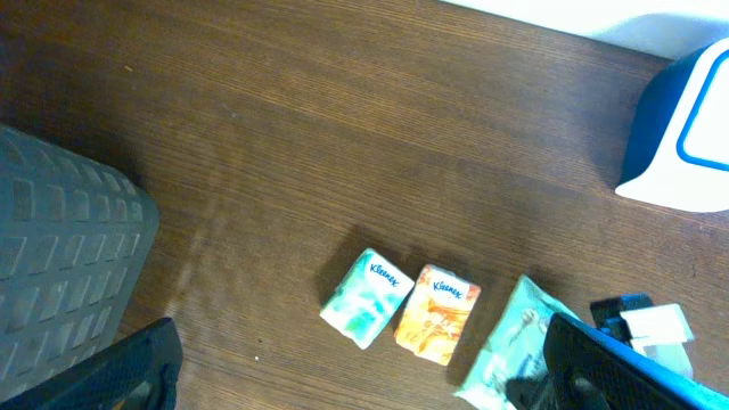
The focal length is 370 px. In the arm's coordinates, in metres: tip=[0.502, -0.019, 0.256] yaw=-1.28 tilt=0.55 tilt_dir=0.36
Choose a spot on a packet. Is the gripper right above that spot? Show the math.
Packet: pixel (373, 289)
Going straight down, the gripper lands at: (375, 269)
Gap right in the picture ≈ -0.002 m
Gap up in the picture ≈ -0.018 m
Picture right, in the arm's axes = (cos(yaw), sin(yaw)) = (cos(-1.28), sin(-1.28)) = (0.287, -0.958)
Picture up, in the arm's axes = (-sin(yaw), cos(yaw)) = (0.958, 0.287)
Move = gap right × picture right + gap up × picture up = -0.002 × (0.287, -0.958) + (-0.018) × (0.958, 0.287) = (-0.018, -0.003) m
Goal = tip + move = (0.502, -0.019) + (-0.018, -0.003) = (0.484, -0.022) m
Distance to move = √((-0.018)² + (-0.003)²) = 0.018 m
Lined up (within 0.02 m)? 0.018 < 0.02, so yes
